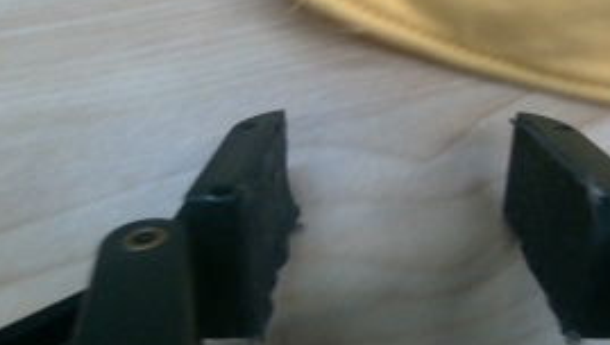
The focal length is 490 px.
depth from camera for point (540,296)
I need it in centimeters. 10.0 cm
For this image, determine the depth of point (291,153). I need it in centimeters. 11.5 cm
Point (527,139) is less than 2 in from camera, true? nope
